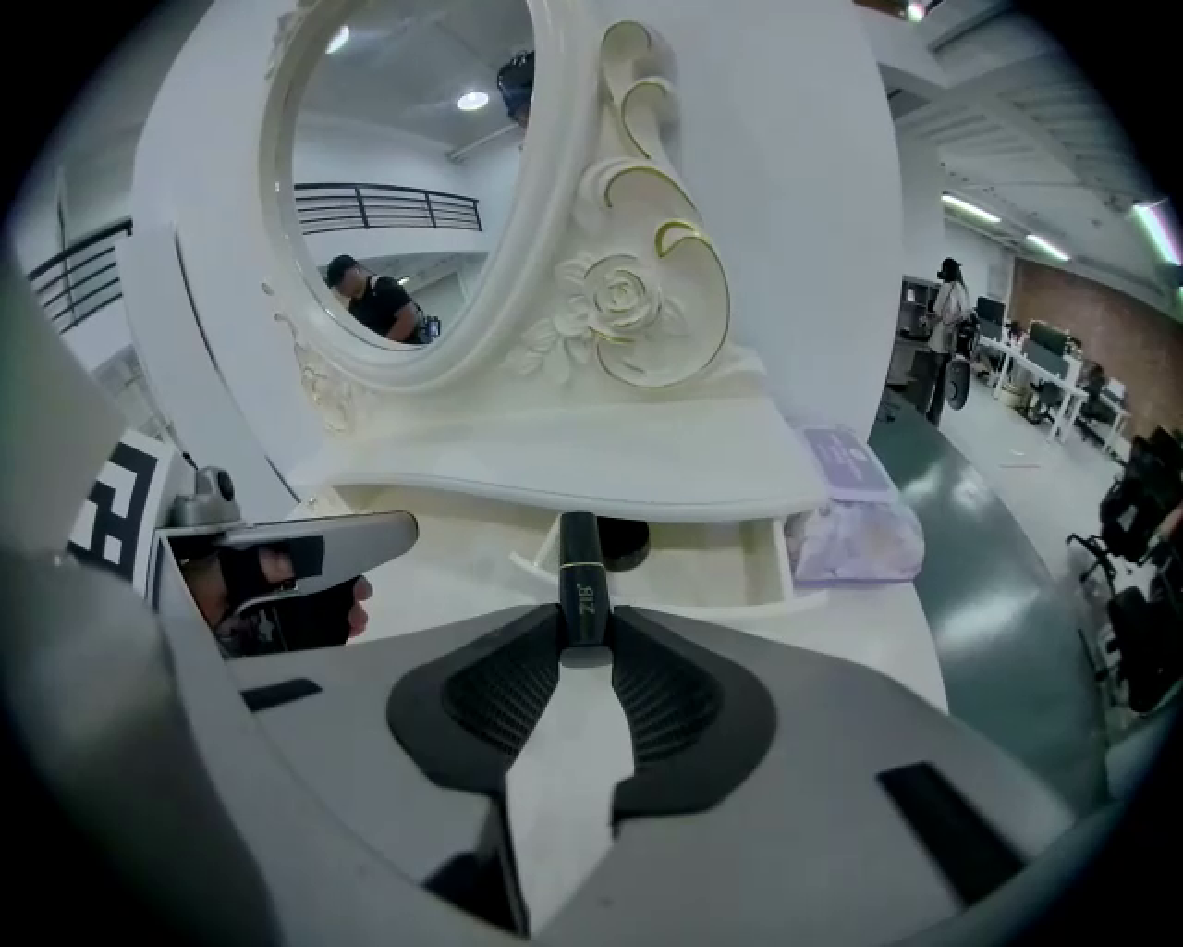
the slim black makeup tube at (583,565) how wide
Use cm. -> 2.0
dist the open drawer at (725,572) to the slim black makeup tube at (583,565) (cm)? -> 12.8
Could you figure out which of the open drawer at (725,572) and the slim black makeup tube at (583,565) is farther away? -> open drawer
